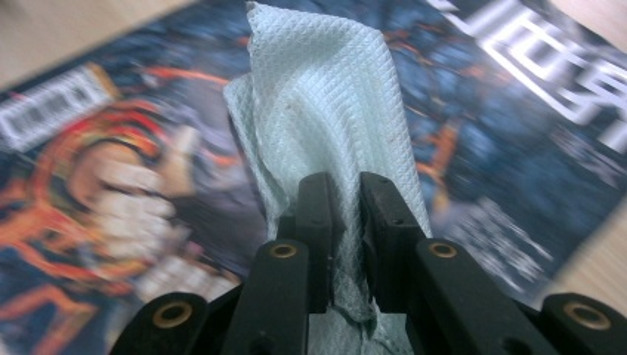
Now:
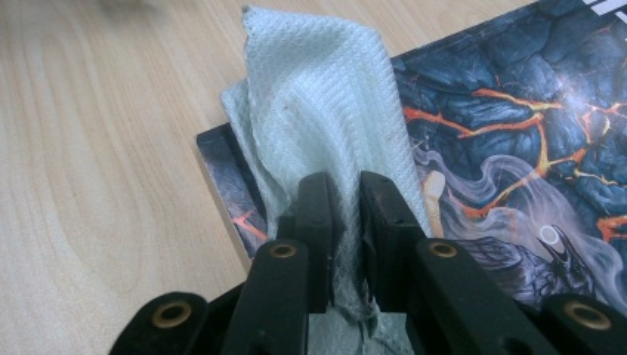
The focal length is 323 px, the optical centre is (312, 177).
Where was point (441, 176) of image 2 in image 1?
[194, 132]
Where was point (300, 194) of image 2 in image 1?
on the gripper
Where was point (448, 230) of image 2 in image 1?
[198, 183]
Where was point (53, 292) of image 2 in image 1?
out of view
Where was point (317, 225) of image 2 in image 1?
on the gripper
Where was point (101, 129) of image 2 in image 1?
out of view
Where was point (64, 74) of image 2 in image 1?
out of view
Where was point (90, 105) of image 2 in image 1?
out of view
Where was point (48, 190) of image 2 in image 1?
out of view
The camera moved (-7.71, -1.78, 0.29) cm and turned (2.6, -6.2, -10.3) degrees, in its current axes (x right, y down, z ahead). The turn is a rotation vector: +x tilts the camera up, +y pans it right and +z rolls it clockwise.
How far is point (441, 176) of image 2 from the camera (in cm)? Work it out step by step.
In image 1: (194, 132)
Lens distortion: small
Without the rotation = (194, 132) rotated by (-2.6, 6.2, 10.3) degrees = (241, 131)
Parallax in x = 241 - 441 = -200 px
Pixels from centre = 241 - 312 = -71 px
Depth = (focal length * move right - pixels from centre * move ahead) / parallax = (323 * (-7.71) - (-71) * 0.29) / (-200) = (-2490.33 - (-20.59)) / (-200) = -2469.74 / (-200) = 12.3 cm
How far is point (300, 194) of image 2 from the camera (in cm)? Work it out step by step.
In image 1: it moves with the camera, so can't triangulate
Depth by eye ~ 8.4 cm
